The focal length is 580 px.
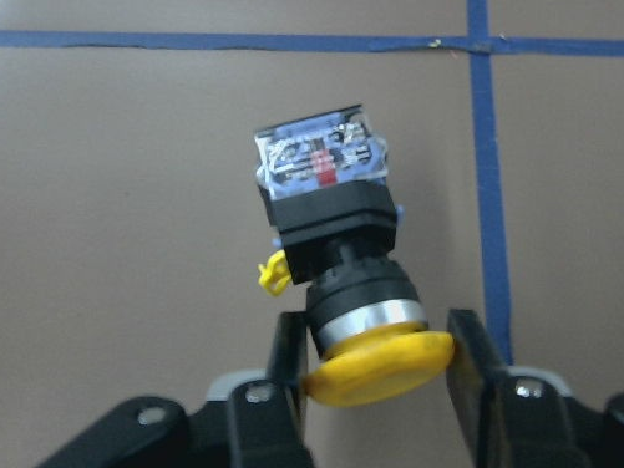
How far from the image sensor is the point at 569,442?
9.5cm

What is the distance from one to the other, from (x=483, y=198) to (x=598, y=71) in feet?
0.27

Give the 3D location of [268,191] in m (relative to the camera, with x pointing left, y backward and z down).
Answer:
(0.013, -0.171, -0.013)

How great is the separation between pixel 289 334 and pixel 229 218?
102 millimetres

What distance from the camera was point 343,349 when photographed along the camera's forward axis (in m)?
0.15

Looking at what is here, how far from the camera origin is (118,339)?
0.22m

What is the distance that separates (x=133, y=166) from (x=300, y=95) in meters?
0.08

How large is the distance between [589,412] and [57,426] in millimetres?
179

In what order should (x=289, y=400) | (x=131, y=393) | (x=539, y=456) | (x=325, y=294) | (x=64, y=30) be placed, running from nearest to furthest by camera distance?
(x=539, y=456)
(x=289, y=400)
(x=325, y=294)
(x=131, y=393)
(x=64, y=30)

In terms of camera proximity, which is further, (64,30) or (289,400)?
(64,30)

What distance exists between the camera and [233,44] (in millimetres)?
267

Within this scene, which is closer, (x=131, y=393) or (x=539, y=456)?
(x=539, y=456)

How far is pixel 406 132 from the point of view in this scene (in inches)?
9.66

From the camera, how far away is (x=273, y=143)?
0.592 feet

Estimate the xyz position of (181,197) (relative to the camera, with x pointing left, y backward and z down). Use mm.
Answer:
(54, -242, -15)

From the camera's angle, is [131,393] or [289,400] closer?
[289,400]

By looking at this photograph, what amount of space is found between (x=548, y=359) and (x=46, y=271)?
19.3 cm

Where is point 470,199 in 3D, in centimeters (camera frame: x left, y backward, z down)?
(-6.4, -23.2, -1.4)

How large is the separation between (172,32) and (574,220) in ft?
0.65

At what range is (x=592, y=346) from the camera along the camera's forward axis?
0.21 metres

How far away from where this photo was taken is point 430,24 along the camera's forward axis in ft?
0.87

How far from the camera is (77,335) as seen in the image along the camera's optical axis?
0.23 meters

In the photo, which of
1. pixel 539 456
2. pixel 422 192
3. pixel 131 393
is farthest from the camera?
pixel 422 192
